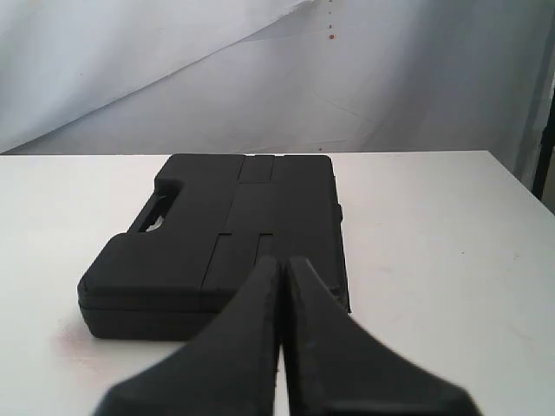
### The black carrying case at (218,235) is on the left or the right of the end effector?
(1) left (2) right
(1)

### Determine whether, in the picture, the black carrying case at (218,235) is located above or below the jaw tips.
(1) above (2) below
(1)

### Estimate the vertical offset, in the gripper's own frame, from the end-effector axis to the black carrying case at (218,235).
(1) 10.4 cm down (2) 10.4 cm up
(1)

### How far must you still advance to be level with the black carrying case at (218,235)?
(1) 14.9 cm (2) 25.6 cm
(2)

